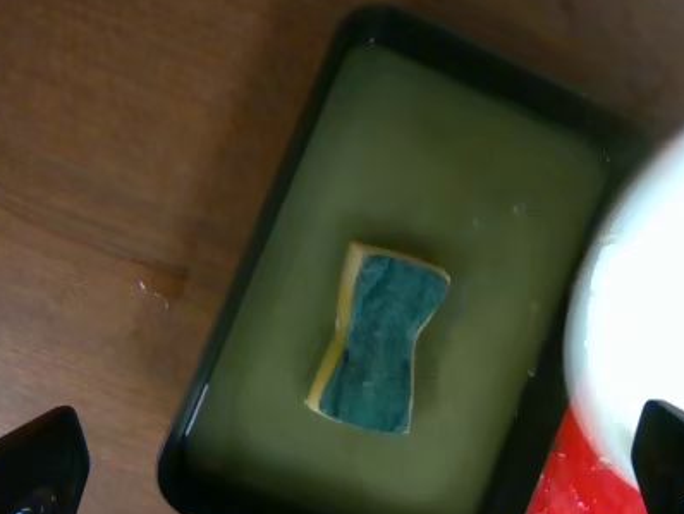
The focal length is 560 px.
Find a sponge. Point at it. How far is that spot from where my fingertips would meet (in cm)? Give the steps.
Where the fingertips would meet: pixel (358, 436), depth ≈ 9.5 cm
Sponge: pixel (390, 286), depth ≈ 29.0 cm
Ahead = object depth − fingertip depth = 29.0 − 9.5 = 19.5 cm
Right of the fingertips ≈ 1.5 cm
Down from the fingertips ≈ -0.9 cm
Total distance = √(ahead² + right² + down²) = √(19.5² + 1.5² + (-0.9)²) = 19.6 cm
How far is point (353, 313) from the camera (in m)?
0.289
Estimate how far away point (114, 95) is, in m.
0.299
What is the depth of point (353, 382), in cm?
28.7
